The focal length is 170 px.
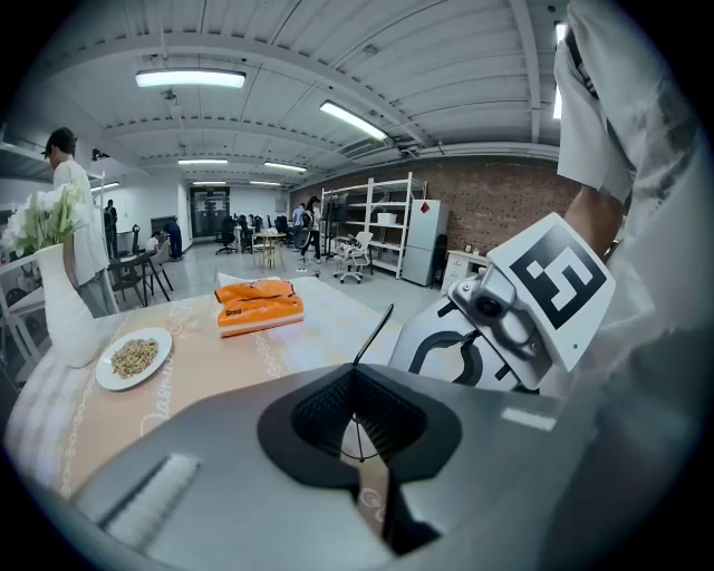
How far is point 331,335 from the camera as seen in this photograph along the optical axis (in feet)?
0.981

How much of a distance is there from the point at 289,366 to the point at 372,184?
3930 millimetres

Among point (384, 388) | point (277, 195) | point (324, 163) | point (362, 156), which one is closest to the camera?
point (384, 388)

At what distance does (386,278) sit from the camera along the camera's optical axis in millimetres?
3355

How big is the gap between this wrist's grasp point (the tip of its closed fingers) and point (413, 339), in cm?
4.7

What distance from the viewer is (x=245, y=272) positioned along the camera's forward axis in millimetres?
2971

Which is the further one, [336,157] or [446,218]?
[336,157]

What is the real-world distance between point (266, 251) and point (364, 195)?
2.706m

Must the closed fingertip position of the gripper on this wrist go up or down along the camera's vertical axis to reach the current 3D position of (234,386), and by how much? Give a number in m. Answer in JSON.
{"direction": "down", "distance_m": 0.082}

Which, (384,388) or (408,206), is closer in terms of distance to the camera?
(384,388)

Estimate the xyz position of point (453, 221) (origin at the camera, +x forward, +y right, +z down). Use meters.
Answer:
(2.860, 2.009, -1.172)

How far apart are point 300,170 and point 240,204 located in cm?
230.7

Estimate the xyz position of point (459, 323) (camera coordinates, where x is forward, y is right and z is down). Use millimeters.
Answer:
(118, 87, 34)

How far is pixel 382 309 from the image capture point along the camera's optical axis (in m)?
2.136

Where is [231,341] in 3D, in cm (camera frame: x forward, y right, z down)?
(24.4, -20.4, 10.4)

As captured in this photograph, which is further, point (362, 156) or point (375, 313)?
point (362, 156)

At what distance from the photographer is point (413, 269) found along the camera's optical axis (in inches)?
119.15

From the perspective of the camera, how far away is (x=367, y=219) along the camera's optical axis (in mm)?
3658

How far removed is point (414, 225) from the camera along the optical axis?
9.395 feet

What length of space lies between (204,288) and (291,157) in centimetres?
412.3

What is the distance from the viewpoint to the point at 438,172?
2.848 meters

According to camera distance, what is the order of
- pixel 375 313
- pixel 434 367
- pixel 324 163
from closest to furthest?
pixel 434 367 → pixel 375 313 → pixel 324 163

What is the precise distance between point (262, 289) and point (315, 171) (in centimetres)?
578.7

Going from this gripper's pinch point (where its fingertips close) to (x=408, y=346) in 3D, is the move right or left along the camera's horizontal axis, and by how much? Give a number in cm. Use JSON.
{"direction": "right", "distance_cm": 3.9}

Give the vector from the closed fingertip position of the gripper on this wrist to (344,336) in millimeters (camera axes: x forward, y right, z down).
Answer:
(188, -19, 47)

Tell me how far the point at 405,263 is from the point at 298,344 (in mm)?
3114

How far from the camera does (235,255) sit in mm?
4084
